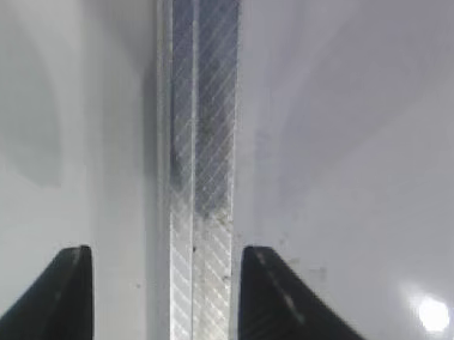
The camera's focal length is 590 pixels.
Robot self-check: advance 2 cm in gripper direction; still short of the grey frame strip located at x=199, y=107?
Yes
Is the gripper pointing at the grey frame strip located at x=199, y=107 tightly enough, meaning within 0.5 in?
No
